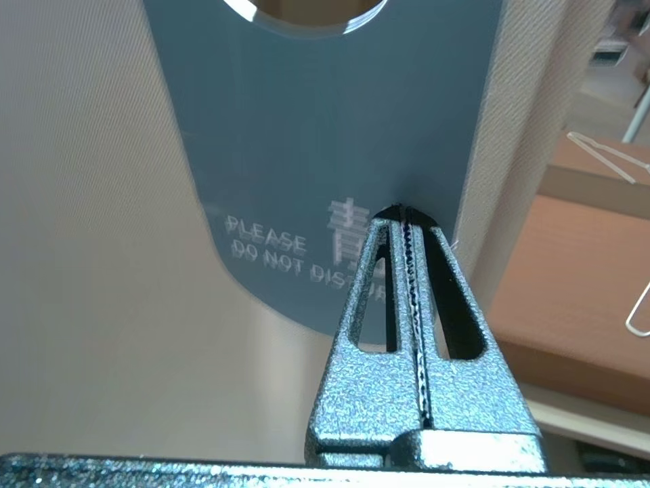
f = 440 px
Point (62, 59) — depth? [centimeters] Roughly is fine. The camera is 21 centimeters from point (62, 59).
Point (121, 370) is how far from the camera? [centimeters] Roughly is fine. 37 centimeters.
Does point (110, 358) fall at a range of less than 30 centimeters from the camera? no
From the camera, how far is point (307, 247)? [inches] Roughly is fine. Its depth is about 6 inches.
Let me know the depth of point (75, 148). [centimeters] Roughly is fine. I'd estimate 25 centimeters.
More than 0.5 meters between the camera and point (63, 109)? no
